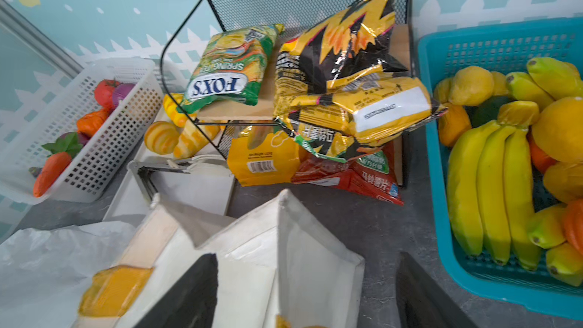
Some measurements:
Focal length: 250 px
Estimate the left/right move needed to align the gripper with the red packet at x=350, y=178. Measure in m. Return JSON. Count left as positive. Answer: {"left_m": -0.070}
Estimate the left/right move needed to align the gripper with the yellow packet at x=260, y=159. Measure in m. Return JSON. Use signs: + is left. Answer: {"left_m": 0.068}
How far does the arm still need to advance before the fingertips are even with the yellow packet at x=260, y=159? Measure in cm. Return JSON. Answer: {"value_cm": 27.3}
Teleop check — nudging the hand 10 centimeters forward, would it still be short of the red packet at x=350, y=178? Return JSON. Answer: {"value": true}
